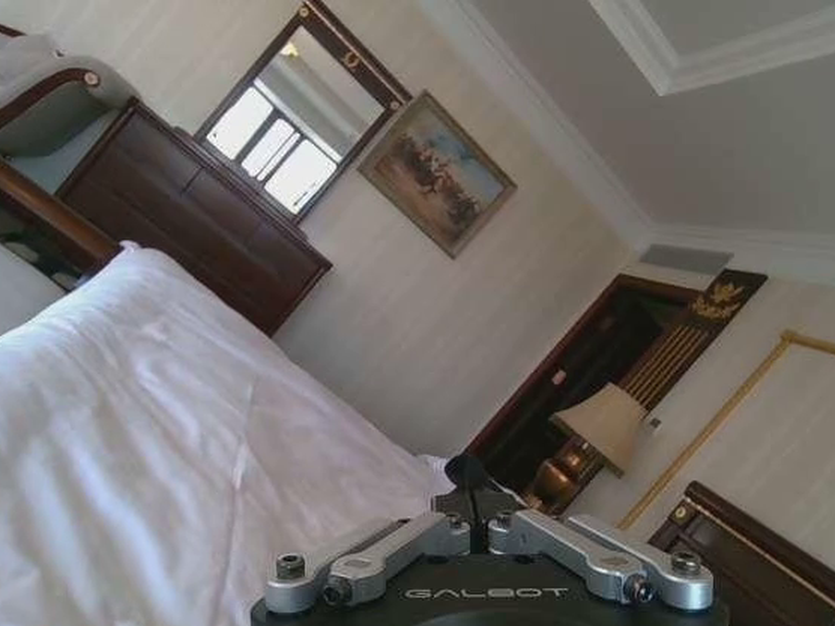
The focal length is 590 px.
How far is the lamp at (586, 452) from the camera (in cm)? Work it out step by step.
Actual size ≈ 60.9 cm
Opposite edges: (569, 503), (610, 384)
Size in the image = √((610 - 569)² + (503 - 384)²) = 126 px
Distance = focal length · actual size / size in the image = 590 · 60.9 / 126 = 285.2 cm
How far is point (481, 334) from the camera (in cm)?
391.7
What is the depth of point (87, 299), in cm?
97.5
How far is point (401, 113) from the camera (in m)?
3.398
